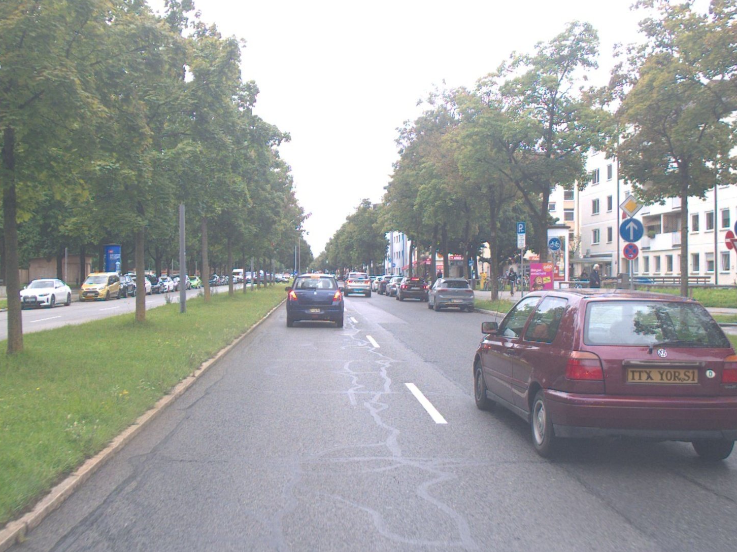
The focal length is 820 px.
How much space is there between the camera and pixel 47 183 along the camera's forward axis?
11196 millimetres

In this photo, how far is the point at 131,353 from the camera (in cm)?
1304

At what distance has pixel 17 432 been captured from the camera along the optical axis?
21.3 ft

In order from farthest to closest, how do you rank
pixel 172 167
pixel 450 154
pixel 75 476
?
pixel 450 154 → pixel 172 167 → pixel 75 476

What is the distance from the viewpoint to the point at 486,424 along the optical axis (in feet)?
27.7

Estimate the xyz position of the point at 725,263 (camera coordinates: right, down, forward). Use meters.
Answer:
(25.88, -0.89, 60.61)

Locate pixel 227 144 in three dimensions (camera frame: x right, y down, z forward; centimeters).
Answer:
(-323, -288, 1865)

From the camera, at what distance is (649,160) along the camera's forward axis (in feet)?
61.7

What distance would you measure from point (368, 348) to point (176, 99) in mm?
6601

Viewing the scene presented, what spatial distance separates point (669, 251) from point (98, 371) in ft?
213

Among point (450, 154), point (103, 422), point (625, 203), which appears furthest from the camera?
point (450, 154)

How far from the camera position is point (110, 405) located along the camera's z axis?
7904 millimetres

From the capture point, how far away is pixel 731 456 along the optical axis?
6894mm

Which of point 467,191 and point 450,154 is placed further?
point 467,191

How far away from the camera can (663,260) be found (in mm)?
69922

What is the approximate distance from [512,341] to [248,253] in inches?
1639

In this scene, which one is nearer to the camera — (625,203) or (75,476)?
(75,476)

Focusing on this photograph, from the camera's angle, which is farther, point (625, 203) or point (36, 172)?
point (625, 203)

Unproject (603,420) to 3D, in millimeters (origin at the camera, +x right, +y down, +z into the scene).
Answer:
(1684, 989, 5969)

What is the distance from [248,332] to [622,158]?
32.3 feet

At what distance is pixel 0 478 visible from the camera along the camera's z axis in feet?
16.4

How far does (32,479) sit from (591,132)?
85.4ft

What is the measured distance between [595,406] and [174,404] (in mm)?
5113
